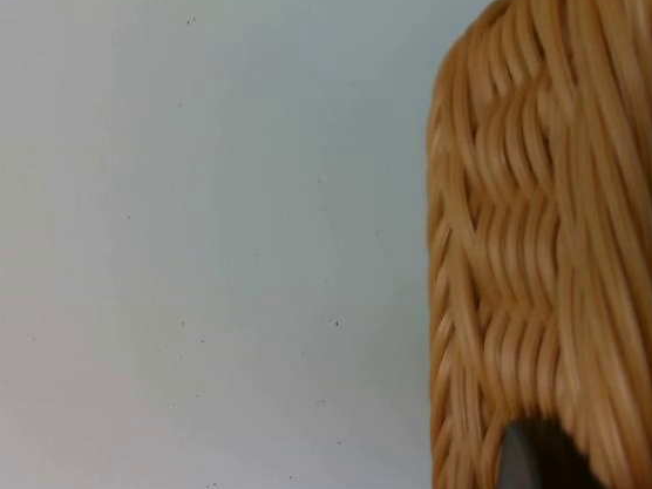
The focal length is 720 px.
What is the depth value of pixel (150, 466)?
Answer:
About 265 millimeters from the camera.
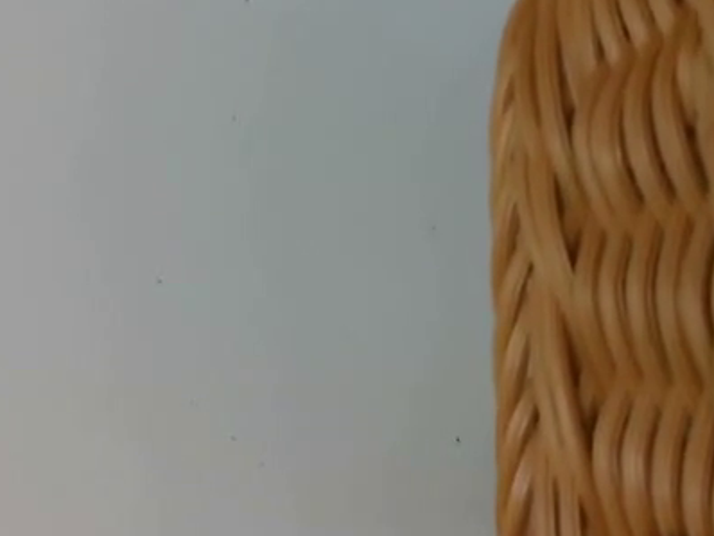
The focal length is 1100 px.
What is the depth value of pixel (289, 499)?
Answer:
About 291 millimeters from the camera.
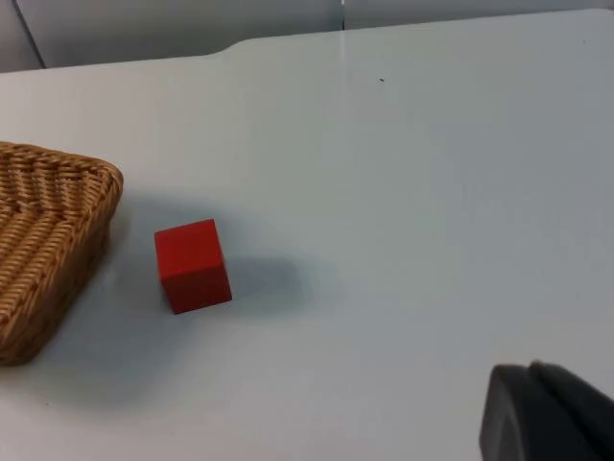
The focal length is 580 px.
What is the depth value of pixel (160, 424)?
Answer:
About 413 millimeters from the camera.
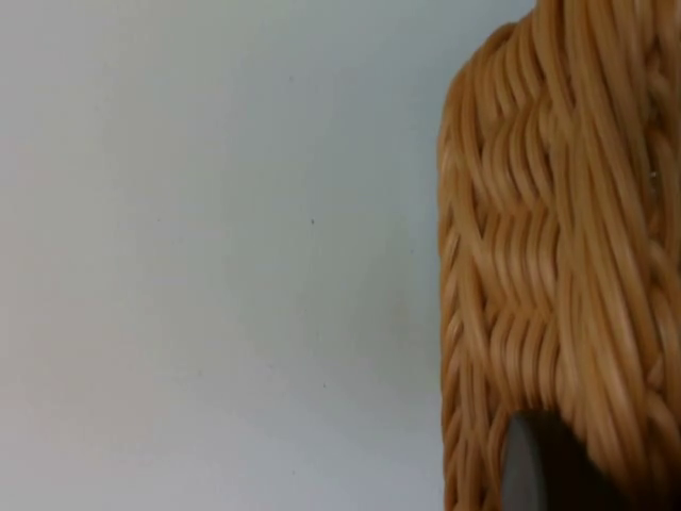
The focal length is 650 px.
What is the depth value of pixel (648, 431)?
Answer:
About 94 millimeters from the camera.
